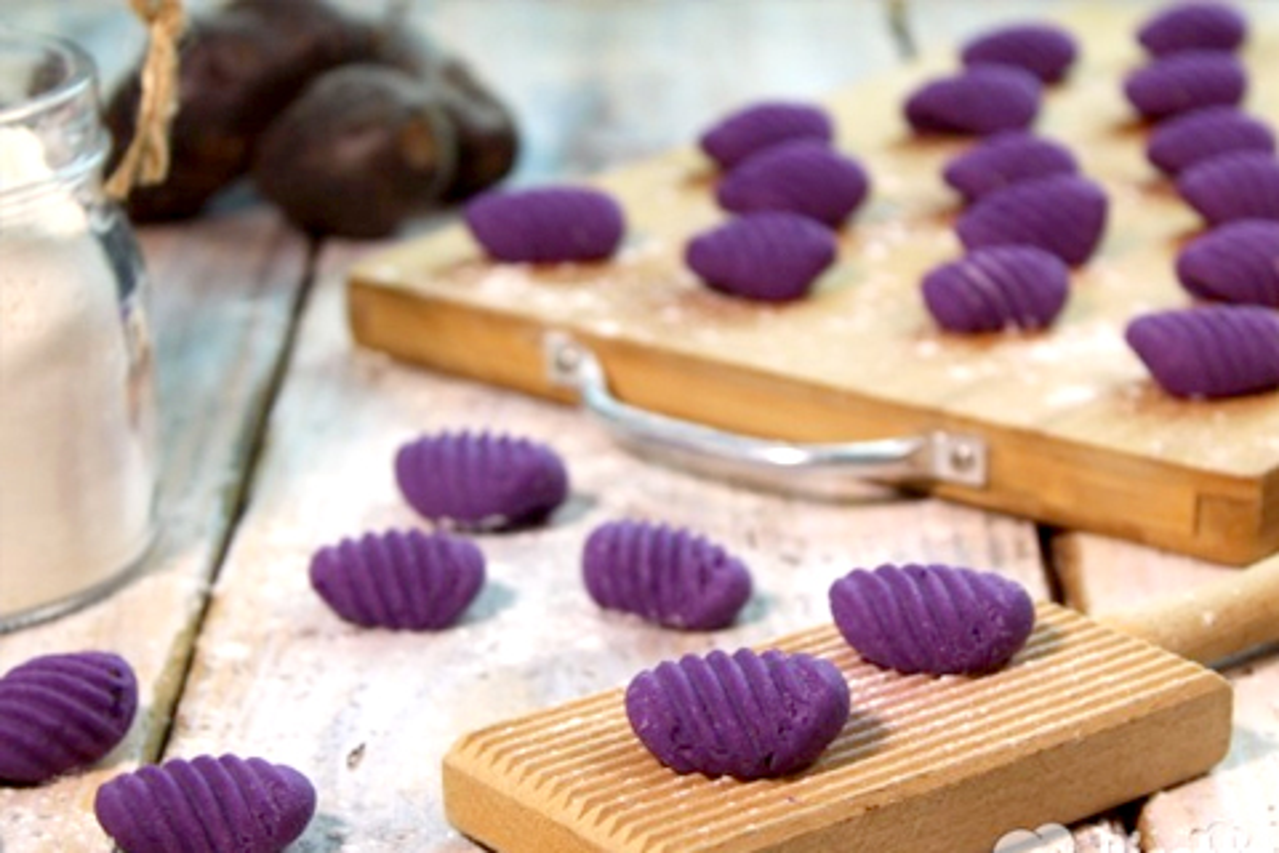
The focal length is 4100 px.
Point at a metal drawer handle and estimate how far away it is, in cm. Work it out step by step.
Pixel: (763, 454)
Endpoints: (550, 374), (981, 486)
Size in pixels = √((981 - 550)² + (486 - 374)²) = 445 px
Real size ≈ 8.4 cm
Distance = focal length · real size / size in pixels = 4100 · 8.4 / 445 = 77.4 cm
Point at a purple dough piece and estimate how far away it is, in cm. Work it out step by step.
Pixel: (739, 713)
Endpoints: (627, 715), (848, 710)
Size in pixels = √((848 - 627)² + (715 - 710)²) = 221 px
Real size ≈ 3.4 cm
Distance = focal length · real size / size in pixels = 4100 · 3.4 / 221 = 63.1 cm
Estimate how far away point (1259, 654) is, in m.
0.702
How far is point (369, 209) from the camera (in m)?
0.928
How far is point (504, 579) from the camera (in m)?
0.747
